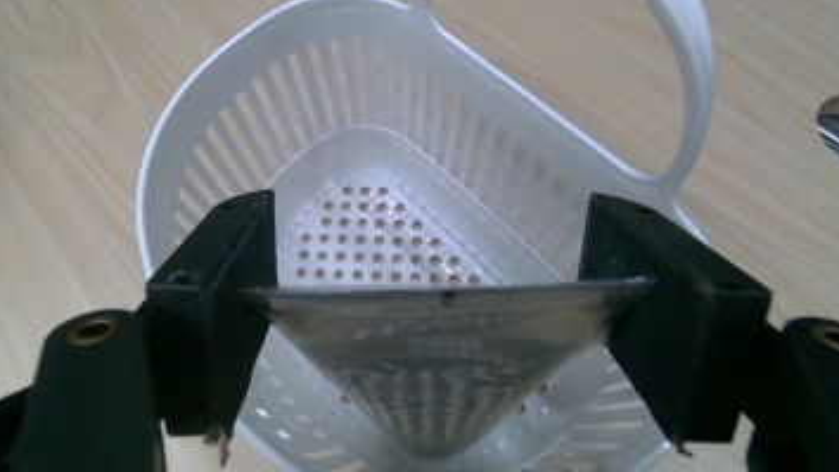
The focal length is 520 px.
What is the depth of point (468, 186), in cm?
20.9
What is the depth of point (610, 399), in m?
0.163
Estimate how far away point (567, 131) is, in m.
0.141
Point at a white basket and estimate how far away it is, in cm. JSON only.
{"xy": [432, 176], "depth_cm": 22.6}
